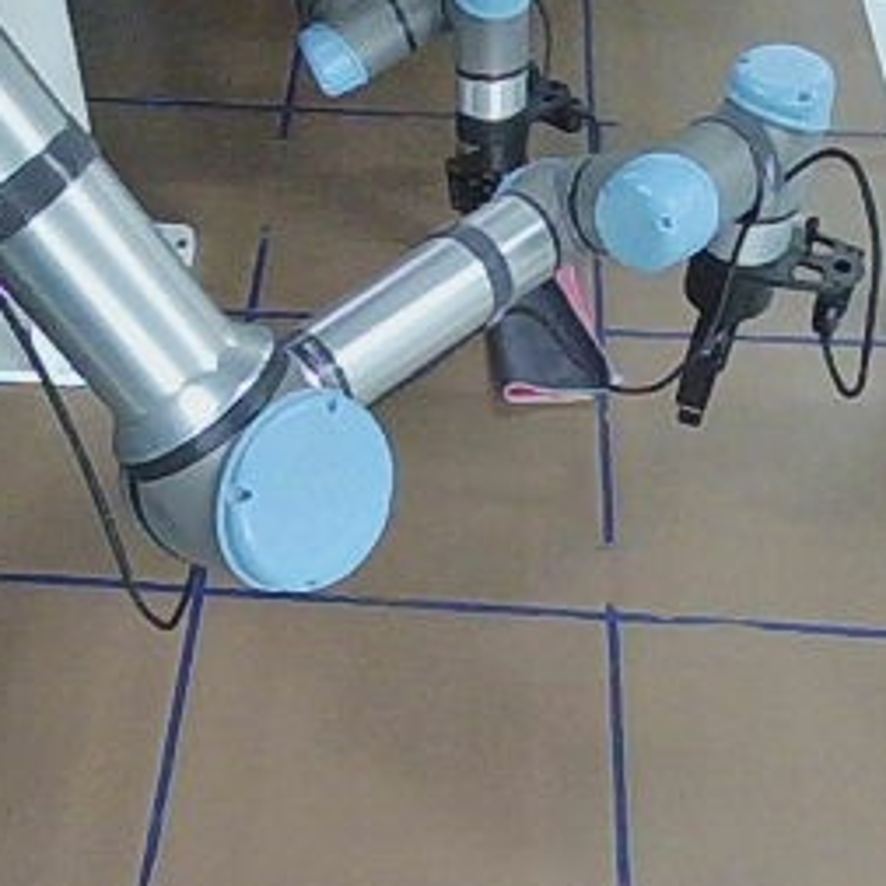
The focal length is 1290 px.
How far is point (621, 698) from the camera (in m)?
1.187
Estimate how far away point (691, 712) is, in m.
1.181
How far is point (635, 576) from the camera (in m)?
1.268
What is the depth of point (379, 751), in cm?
115.3
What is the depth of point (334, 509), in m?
0.737
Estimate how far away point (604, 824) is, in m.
1.114
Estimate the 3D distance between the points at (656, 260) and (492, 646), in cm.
42.3
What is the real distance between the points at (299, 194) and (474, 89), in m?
0.348
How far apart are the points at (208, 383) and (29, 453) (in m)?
0.711
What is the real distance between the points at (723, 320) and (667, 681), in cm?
32.9
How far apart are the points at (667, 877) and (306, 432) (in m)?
0.566
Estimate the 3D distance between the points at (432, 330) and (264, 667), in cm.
39.0
